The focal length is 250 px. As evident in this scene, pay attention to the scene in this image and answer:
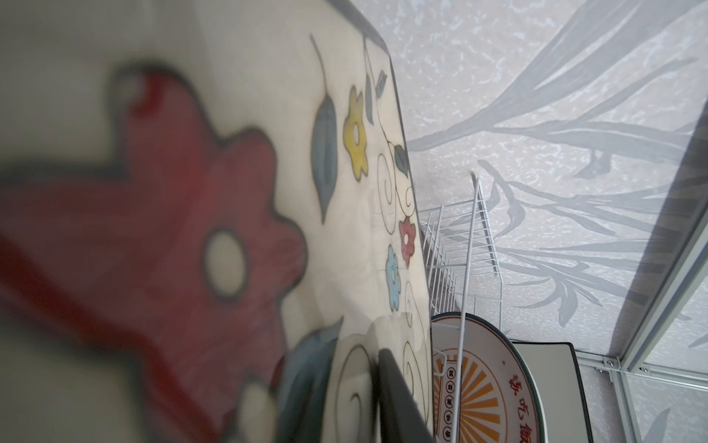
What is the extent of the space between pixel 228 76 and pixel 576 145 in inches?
17.53

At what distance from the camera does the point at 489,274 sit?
0.631 meters

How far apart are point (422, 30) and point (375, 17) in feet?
0.194

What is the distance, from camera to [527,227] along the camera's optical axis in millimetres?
479

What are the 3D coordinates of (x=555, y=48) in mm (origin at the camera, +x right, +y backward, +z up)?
(223, -272, 176)

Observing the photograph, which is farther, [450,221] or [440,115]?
[450,221]

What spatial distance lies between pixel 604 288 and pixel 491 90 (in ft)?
1.670

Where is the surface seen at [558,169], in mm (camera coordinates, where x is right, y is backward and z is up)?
(309, -373, 72)

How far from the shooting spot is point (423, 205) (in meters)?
0.518

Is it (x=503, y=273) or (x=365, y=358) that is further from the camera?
(x=503, y=273)

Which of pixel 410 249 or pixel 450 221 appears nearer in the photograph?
pixel 410 249

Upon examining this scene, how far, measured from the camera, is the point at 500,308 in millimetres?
728

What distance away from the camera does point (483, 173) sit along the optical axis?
42.0 cm

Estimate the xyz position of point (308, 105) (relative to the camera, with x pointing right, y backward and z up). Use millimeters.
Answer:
(-13, -72, 31)

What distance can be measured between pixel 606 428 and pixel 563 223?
64.0 cm

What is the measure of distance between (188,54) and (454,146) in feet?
1.348

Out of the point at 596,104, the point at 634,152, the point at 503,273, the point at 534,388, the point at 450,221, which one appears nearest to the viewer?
the point at 534,388

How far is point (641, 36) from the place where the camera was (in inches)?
9.65

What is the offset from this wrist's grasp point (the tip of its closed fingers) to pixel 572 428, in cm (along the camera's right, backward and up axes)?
(25.1, -18.8, -17.0)

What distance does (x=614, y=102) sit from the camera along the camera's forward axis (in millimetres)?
291

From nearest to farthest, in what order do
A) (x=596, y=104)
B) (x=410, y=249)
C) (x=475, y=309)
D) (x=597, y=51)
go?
(x=410, y=249)
(x=597, y=51)
(x=596, y=104)
(x=475, y=309)

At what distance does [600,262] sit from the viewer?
18.98 inches

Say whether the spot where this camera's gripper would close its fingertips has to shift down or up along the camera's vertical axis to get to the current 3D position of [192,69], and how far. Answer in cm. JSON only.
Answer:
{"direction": "up", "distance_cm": 7.8}

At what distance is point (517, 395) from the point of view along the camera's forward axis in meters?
0.231

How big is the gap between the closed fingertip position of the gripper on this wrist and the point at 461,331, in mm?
231

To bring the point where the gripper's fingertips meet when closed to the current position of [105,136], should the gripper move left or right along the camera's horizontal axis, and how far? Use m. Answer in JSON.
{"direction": "left", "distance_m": 0.040}

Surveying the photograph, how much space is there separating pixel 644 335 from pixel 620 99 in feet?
1.818
